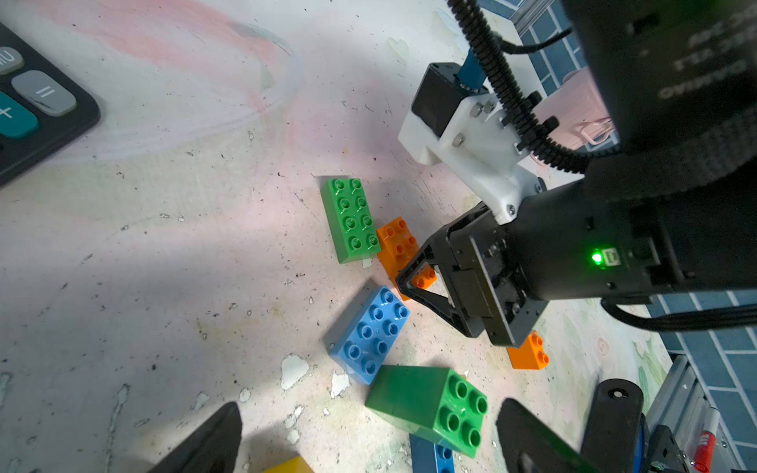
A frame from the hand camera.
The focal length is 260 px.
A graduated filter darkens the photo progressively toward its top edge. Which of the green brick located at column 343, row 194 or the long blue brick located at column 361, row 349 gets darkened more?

the green brick

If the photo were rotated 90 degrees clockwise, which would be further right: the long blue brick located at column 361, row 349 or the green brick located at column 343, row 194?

the green brick

